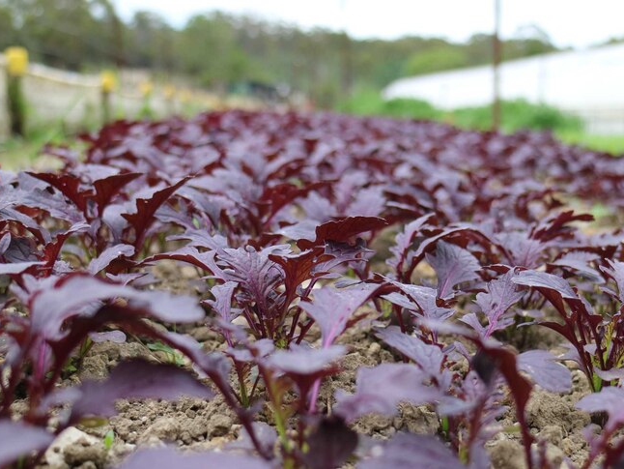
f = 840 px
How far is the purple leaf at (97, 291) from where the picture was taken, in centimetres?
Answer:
~40.7 cm
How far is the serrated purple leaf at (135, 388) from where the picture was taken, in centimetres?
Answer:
~42.6 cm
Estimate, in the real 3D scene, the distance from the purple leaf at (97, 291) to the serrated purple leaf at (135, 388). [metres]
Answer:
~0.056 m
